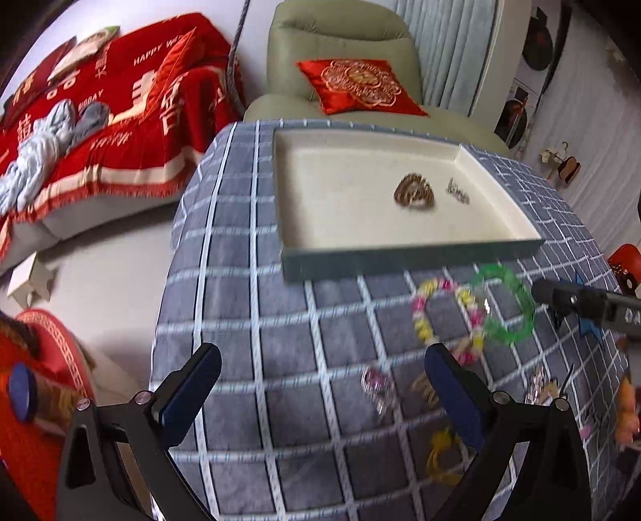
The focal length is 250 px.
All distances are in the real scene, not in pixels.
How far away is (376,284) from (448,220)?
0.401 ft

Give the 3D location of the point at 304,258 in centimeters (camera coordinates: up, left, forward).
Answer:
(0.9, 1.1, 15.2)

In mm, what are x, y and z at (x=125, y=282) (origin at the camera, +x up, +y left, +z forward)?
(-33, 799, 764)

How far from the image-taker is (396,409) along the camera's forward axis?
128mm

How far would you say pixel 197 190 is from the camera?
0.232 m

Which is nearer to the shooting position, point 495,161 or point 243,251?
point 243,251

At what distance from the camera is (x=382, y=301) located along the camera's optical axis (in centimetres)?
17.1

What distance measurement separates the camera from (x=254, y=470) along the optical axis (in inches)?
4.00

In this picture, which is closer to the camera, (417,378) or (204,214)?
(417,378)

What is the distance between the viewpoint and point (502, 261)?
0.209m

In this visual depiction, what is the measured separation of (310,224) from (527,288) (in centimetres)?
23.1

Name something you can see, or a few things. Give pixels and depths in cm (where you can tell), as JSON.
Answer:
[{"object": "brown bead bracelet", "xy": [414, 192]}, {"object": "shallow cream-lined tray", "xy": [401, 256], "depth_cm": 16.6}, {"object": "pink ring", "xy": [375, 386]}, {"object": "green bangle", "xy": [517, 305]}]

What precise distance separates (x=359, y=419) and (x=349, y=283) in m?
0.094

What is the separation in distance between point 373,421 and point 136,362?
84.4cm

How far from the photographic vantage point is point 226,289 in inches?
6.51

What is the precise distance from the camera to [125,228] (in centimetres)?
89.7

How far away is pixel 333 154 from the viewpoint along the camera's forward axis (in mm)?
289

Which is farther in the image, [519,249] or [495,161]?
[495,161]
